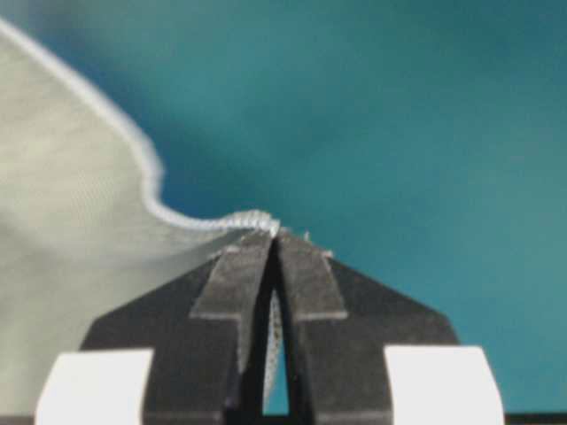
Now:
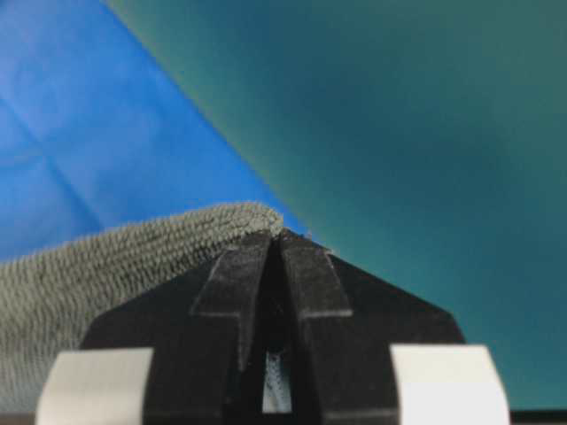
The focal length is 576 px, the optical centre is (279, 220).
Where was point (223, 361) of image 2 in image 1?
on the gripper
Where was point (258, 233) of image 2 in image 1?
moved
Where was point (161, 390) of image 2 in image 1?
on the gripper
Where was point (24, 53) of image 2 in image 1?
out of view
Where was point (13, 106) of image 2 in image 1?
out of view
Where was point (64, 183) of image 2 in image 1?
out of view
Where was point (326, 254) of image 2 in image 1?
on the gripper
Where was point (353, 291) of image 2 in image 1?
on the gripper
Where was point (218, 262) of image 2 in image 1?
on the gripper
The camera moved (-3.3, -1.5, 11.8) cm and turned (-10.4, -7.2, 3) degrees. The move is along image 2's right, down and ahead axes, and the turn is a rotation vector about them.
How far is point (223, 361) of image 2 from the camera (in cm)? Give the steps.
Same point in image 1: it moves with the camera, so can't triangulate
Estimated depth ~ 8.0 cm
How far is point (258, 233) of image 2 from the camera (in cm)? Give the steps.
Same point in image 1: it moved, so can't triangulate
Estimated depth ~ 14.9 cm
